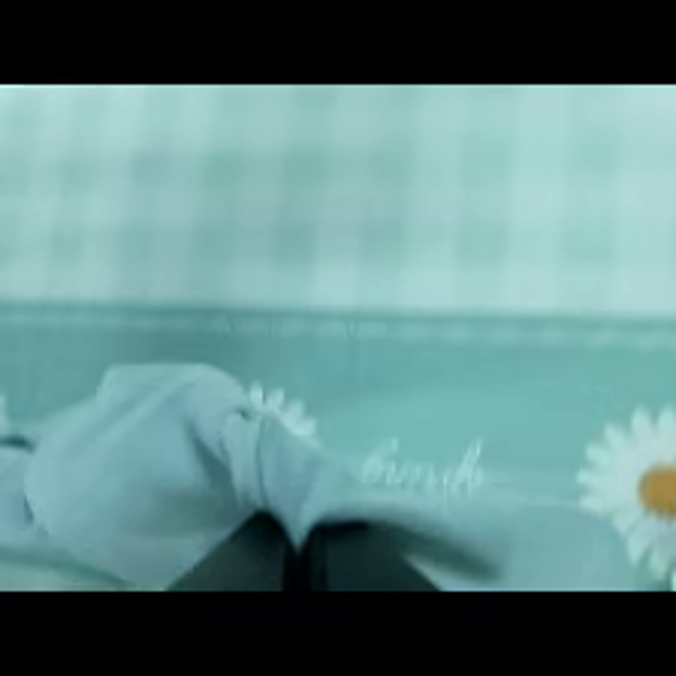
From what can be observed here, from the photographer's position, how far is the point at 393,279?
1.884ft

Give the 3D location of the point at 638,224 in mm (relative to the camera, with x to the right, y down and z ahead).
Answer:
(261, -116, 527)

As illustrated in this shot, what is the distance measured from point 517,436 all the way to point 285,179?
301mm

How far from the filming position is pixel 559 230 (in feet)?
1.782

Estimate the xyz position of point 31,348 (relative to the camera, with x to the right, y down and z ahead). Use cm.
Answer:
(-25.2, -2.8, 66.6)

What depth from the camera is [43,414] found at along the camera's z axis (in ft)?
2.125

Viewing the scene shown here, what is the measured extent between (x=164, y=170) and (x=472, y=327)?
325 mm

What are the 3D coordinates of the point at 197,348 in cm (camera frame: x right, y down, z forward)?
(-8.5, -2.6, 61.2)

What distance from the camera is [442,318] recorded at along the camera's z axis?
21.83 inches

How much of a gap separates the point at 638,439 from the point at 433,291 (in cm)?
18.7

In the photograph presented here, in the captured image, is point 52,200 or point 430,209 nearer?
point 430,209

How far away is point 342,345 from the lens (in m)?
0.575

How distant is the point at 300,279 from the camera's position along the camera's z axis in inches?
23.55

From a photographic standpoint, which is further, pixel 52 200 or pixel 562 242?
pixel 52 200

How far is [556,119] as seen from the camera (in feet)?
1.854

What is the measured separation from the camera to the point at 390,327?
1.856 feet

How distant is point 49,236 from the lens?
68.0 centimetres

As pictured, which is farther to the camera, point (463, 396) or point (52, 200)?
point (52, 200)

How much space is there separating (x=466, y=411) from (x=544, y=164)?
0.212 metres

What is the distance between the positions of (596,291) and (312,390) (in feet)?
0.760

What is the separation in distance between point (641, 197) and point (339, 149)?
0.814 feet
